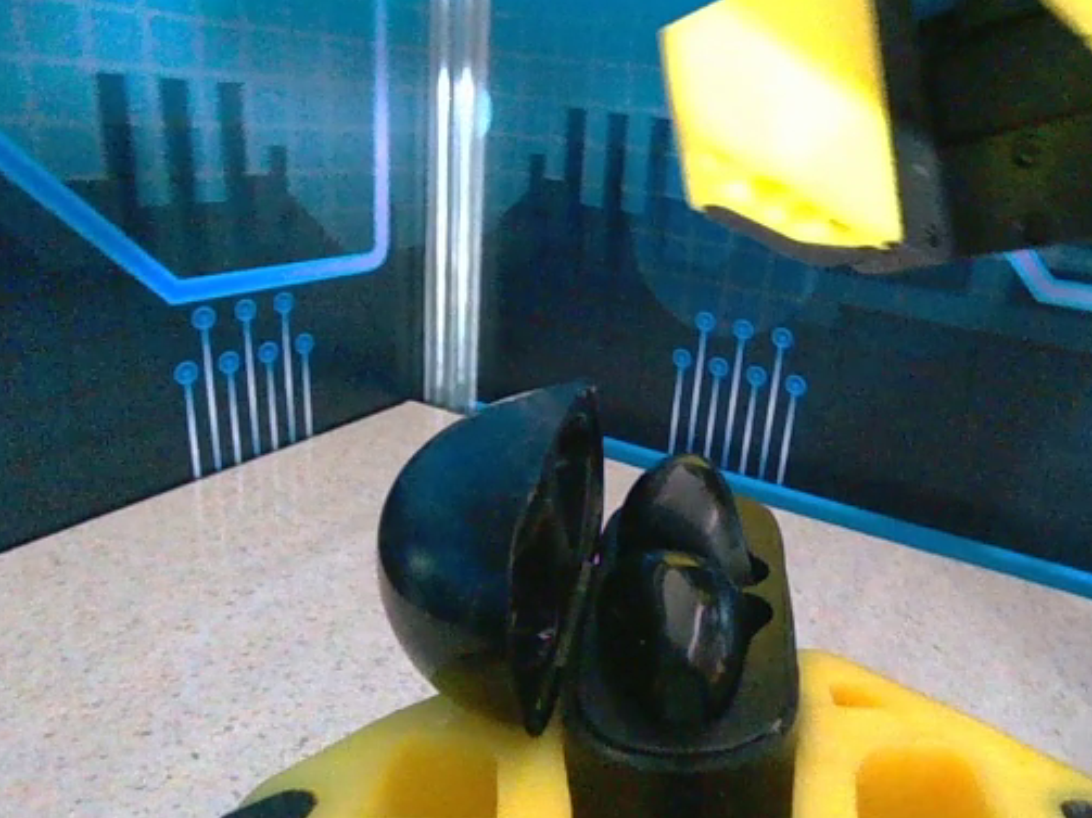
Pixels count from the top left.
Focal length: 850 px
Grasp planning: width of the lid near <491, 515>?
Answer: 2 centimeters
